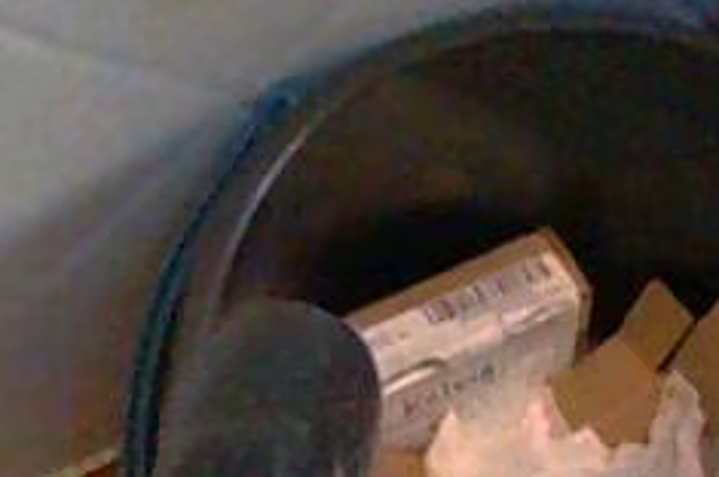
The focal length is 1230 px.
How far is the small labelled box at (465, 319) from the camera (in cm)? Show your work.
Physical size ≈ 4.8 cm
Edges: (444, 272), (493, 381)
Apparent size = √((493 - 444)² + (381 - 272)²) = 120 px
Depth = focal length × physical size / apparent size = 1230 × 4.8 / 120 = 49.2 cm
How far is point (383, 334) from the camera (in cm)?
48.7
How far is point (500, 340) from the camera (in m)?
0.497
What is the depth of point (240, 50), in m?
0.341
